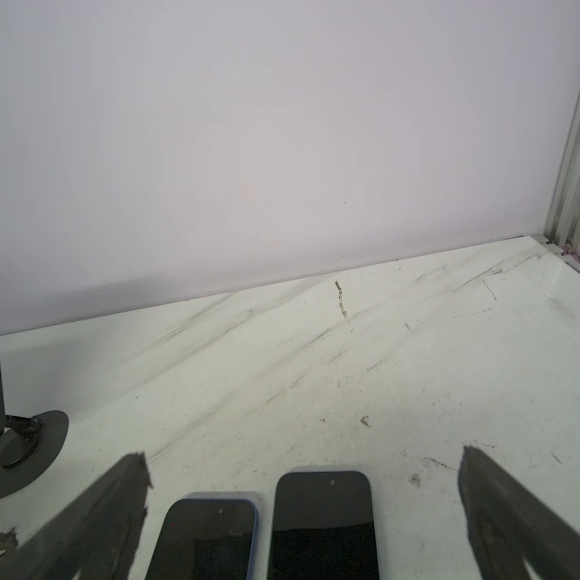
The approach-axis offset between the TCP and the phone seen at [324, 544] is 6cm.
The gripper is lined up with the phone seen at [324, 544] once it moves 2cm right and 15cm down.
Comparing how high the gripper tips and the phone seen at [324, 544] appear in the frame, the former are higher.
